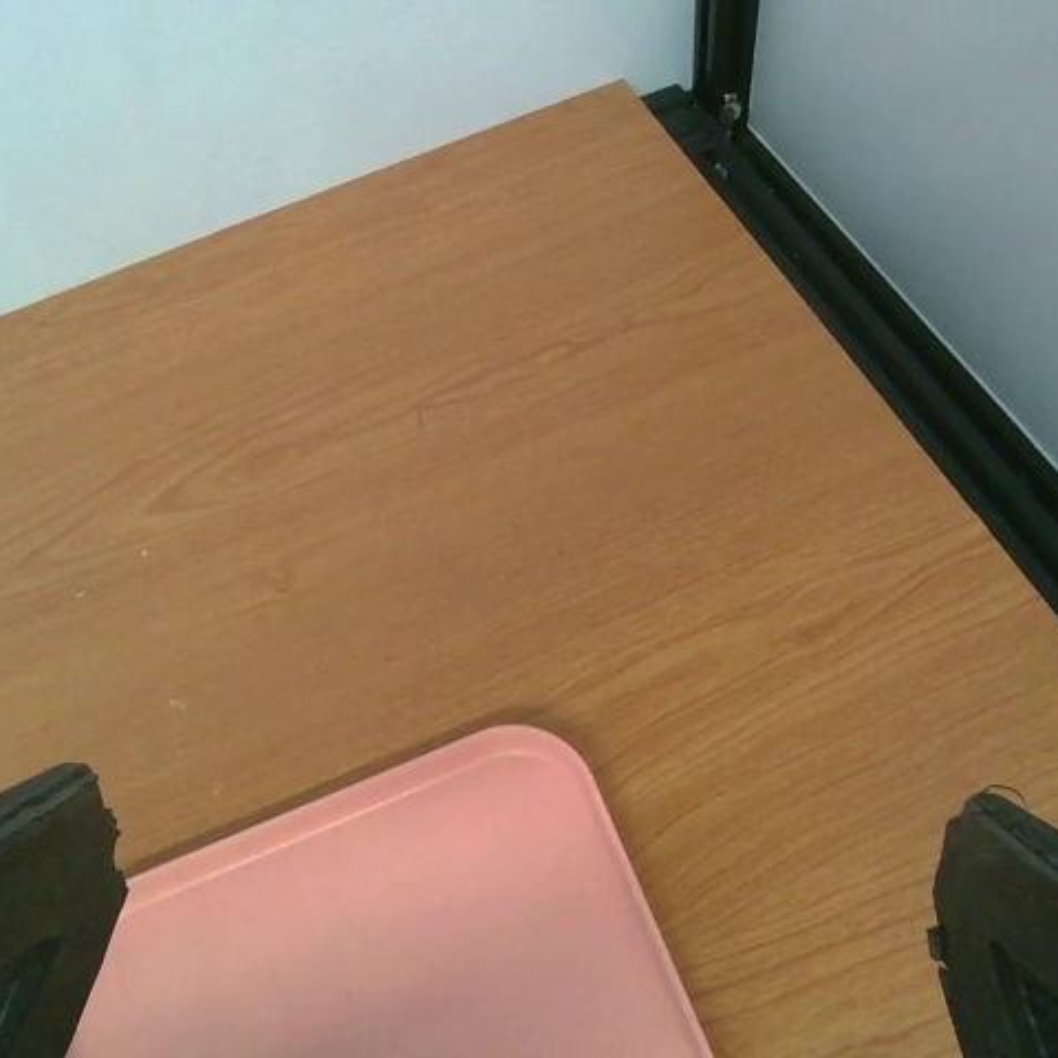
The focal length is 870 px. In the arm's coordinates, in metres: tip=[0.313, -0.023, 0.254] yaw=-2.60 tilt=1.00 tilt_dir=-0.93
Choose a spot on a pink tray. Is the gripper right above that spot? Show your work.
Pink tray: pixel (441, 909)
Where the gripper would land: (635, 983)
Error right in the picture: about -0.071 m
Error up in the picture: about 0.024 m
Picture right, in the arm's axes = (cos(yaw), sin(yaw)) = (cos(-2.60), sin(-2.60)) = (-0.857, -0.516)
Picture up, in the arm's axes = (-sin(yaw), cos(yaw)) = (0.516, -0.857)
Move = error right * picture right + error up * picture up = -0.071 * (-0.857, -0.516) + 0.024 * (0.516, -0.857) = (0.073, 0.016) m
New position = tip + move = (0.313, -0.023) + (0.073, 0.016) = (0.386, -0.007) m
Distance to move = sqrt(0.073^2 + 0.016^2) = 0.075 m
Lined up (within 0.02 m)? 0.075 >= 0.02, so no
